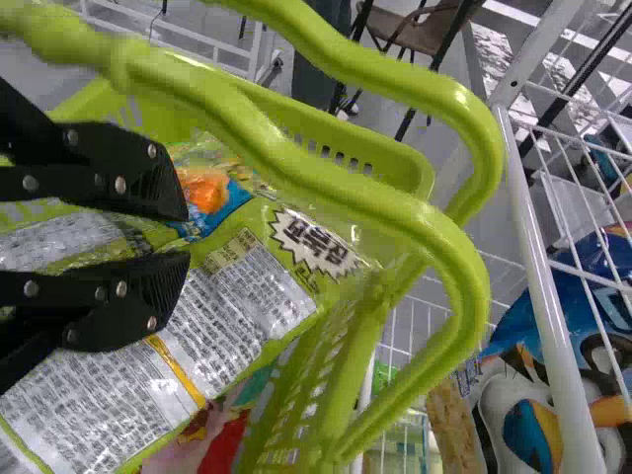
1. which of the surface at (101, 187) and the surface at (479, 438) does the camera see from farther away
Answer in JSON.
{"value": "surface at (479, 438)"}
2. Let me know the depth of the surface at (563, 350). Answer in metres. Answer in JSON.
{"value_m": 0.163}
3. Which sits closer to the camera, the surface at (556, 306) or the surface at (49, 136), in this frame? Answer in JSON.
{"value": "surface at (49, 136)"}
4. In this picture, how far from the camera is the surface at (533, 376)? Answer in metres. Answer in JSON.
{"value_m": 0.337}
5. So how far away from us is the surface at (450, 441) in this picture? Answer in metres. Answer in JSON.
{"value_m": 0.382}
